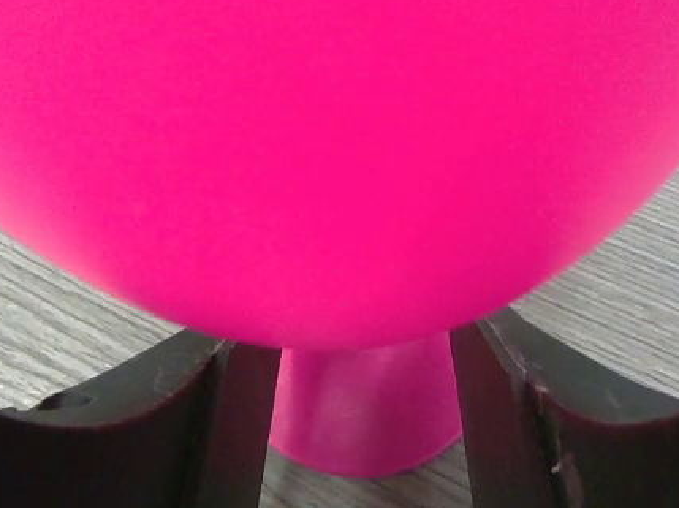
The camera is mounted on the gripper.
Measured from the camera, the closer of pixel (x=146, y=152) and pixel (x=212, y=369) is pixel (x=146, y=152).
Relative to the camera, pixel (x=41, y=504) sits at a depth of forty-nine millimetres.
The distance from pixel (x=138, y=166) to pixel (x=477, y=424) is seventy-one millimetres.
